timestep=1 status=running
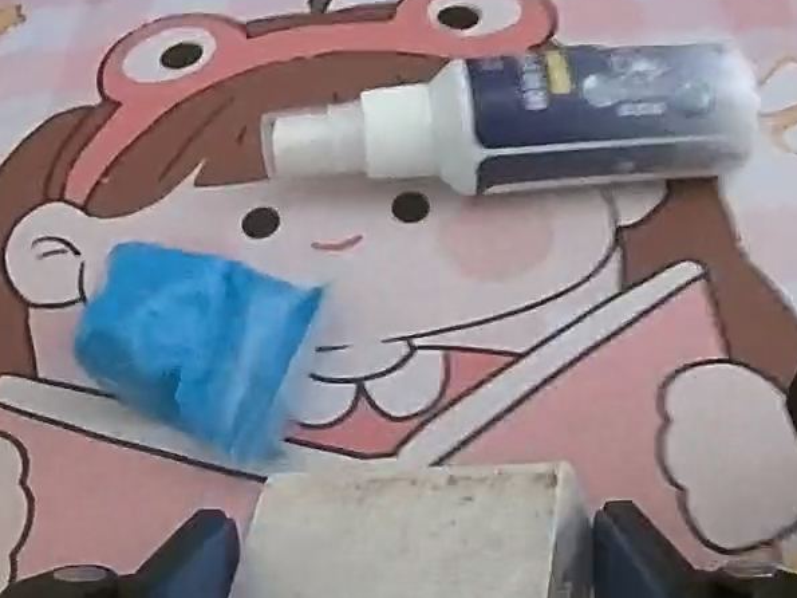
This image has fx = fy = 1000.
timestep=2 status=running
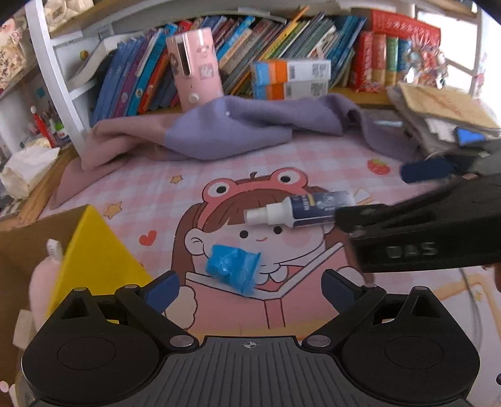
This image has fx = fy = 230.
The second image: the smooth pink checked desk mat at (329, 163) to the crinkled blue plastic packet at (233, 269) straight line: 21.3 cm
